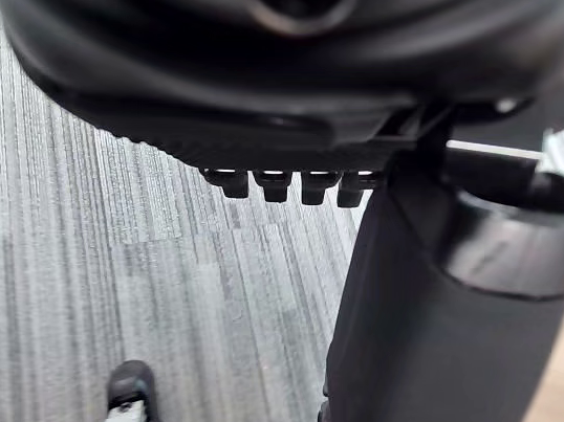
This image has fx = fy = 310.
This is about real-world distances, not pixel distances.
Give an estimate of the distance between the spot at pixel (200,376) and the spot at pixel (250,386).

Measured in 3D, the distance from the spot at pixel (200,376) to the spot at pixel (250,386) is 75 millimetres.

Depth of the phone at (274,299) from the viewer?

I can't answer that: there isn't a phone in the photo.

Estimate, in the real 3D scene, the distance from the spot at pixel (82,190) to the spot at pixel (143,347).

The actual distance between the spot at pixel (82,190) and the spot at pixel (143,347) is close to 257 millimetres.

